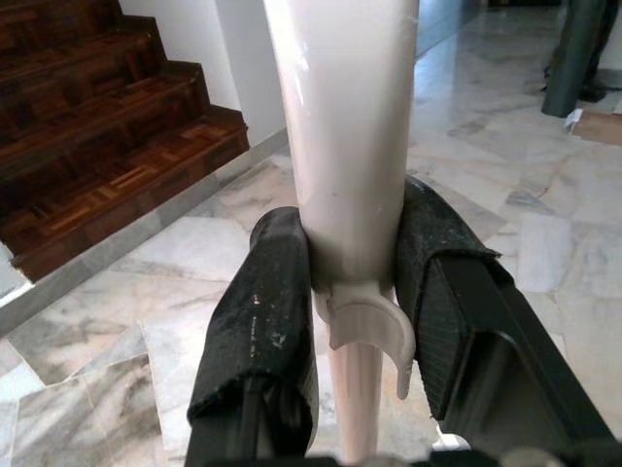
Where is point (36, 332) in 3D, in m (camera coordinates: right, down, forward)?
(-0.763, 0.287, 1.086)

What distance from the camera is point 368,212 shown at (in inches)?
2.85

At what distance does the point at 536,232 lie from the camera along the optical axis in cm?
114.9

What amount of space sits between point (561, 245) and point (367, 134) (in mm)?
1239

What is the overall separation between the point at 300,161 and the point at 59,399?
1.110 meters

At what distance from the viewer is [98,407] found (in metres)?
0.890

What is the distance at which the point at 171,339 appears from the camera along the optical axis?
1.007m

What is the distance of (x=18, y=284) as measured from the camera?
1.083 meters

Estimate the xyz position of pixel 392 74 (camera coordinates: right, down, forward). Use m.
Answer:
(0.013, -0.024, 0.062)

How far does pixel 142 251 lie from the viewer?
1.303 metres

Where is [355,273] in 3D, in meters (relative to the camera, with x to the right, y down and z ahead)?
(0.009, 0.009, 0.080)

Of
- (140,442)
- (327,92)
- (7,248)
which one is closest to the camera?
(327,92)

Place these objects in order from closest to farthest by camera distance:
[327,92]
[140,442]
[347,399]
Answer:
[327,92]
[347,399]
[140,442]

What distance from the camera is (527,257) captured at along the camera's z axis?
1076 millimetres

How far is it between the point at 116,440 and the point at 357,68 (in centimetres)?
99.7

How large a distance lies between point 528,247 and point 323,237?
3.909ft

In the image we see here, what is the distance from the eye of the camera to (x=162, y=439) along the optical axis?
81.8 cm

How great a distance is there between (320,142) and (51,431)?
1.082 meters

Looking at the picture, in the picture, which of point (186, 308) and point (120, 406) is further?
point (186, 308)

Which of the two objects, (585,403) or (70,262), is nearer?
(585,403)

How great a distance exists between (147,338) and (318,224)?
1.075 m

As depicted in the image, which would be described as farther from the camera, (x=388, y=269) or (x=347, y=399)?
(x=347, y=399)

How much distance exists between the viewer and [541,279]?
1.012 meters
